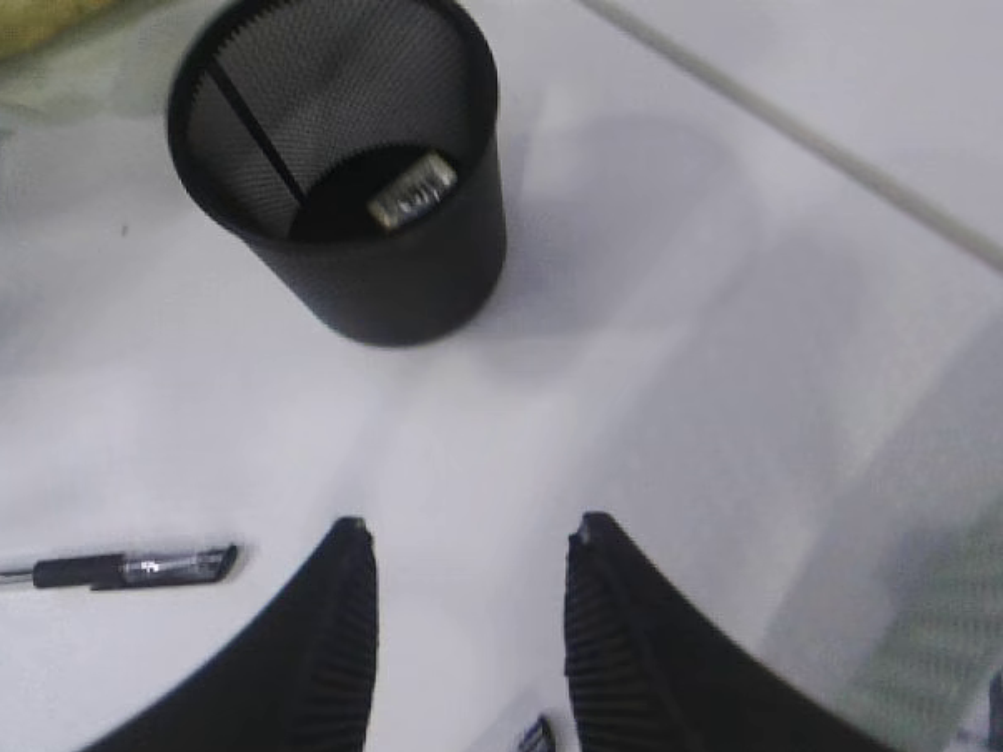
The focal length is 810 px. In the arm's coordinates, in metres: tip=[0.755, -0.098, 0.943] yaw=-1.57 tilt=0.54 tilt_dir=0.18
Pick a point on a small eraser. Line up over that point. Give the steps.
Small eraser: at (408, 195)
Going straight down, the gripper lands at: (505, 488)
Offset right in the picture: about -0.034 m
Offset up in the picture: about 0.105 m
Picture right, in the arm's axes = (cos(yaw), sin(yaw)) = (cos(-1.57), sin(-1.57)) = (0.001, -1.000)
Picture up, in the arm's axes = (-sin(yaw), cos(yaw)) = (1.000, 0.001)
Move = offset right * picture right + offset up * picture up = -0.034 * (0.001, -1.000) + 0.105 * (1.000, 0.001) = (0.105, 0.034) m
Goal = tip + move = (0.755, -0.098) + (0.105, 0.034) = (0.860, -0.064) m
Distance to move = sqrt(0.105^2 + 0.034^2) = 0.110 m
Lined up before the move (within 0.02 m)? 0.110 >= 0.02, so no
